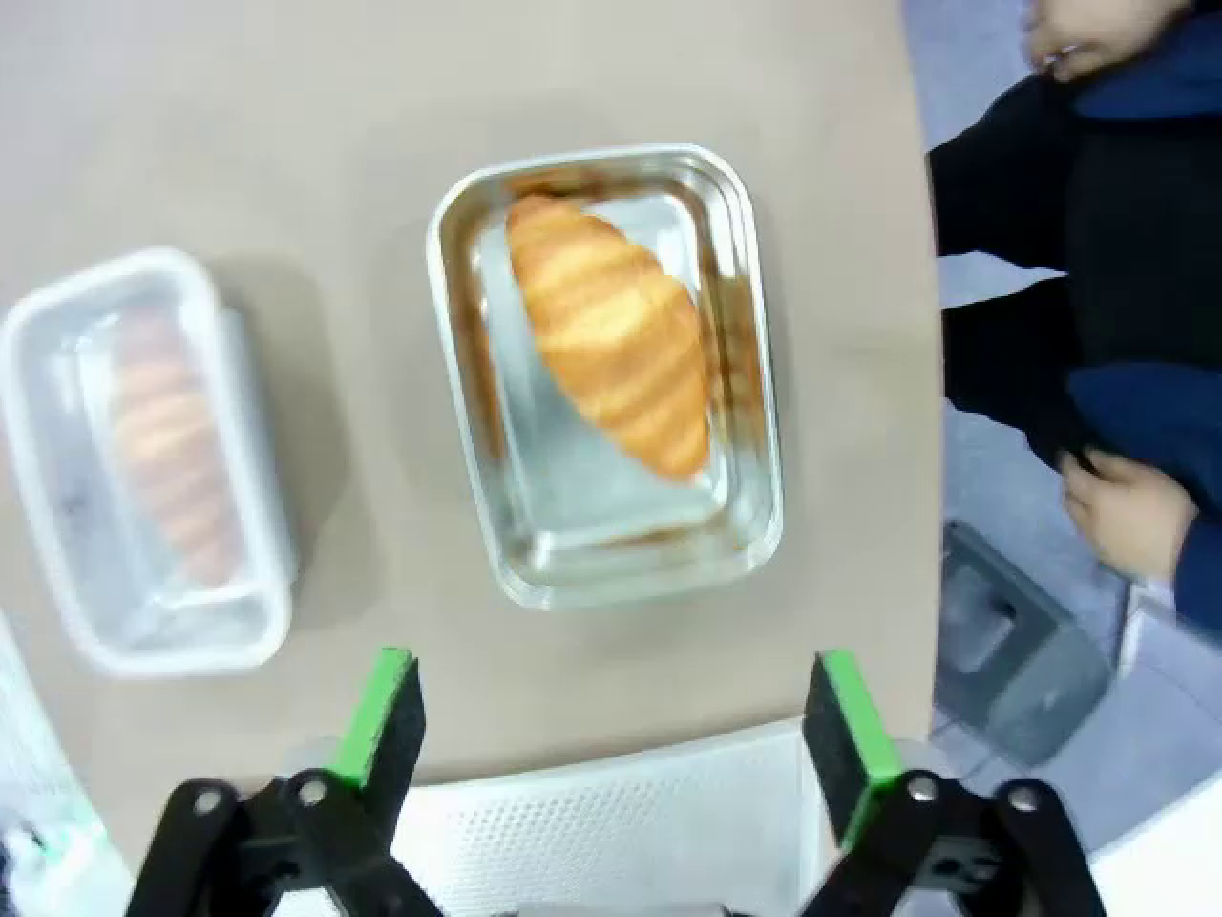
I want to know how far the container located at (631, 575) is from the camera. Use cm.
Approximately 30.6 centimetres.
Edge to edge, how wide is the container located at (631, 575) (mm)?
Maybe 130 millimetres.
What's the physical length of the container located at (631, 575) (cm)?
That's around 18.7 centimetres.
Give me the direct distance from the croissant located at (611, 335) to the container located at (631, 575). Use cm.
roughly 10.7 centimetres
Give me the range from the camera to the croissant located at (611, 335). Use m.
Roughly 0.272 metres.
